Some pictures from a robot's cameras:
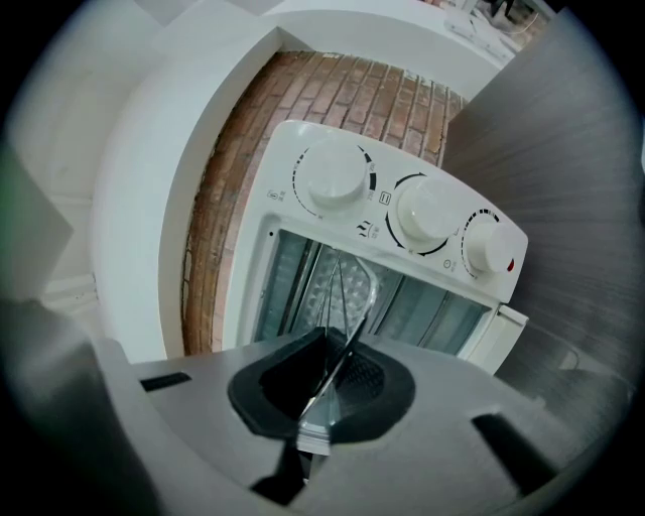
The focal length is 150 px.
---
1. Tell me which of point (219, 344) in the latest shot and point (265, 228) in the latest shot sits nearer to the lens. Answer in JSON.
{"answer": "point (265, 228) in the latest shot"}
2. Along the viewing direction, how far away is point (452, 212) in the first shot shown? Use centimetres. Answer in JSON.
{"answer_cm": 8.5}
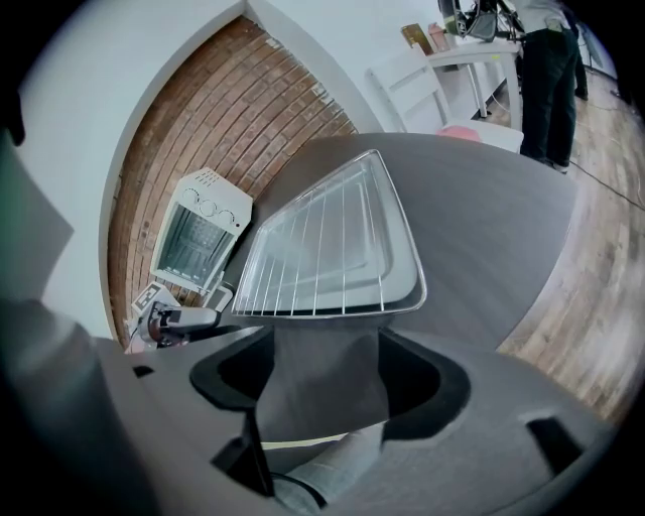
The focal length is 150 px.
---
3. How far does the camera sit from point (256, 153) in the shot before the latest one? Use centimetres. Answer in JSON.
{"answer_cm": 39.0}
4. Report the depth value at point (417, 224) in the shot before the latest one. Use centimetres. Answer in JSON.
{"answer_cm": 8.6}
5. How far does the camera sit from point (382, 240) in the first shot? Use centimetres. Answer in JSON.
{"answer_cm": 9.8}
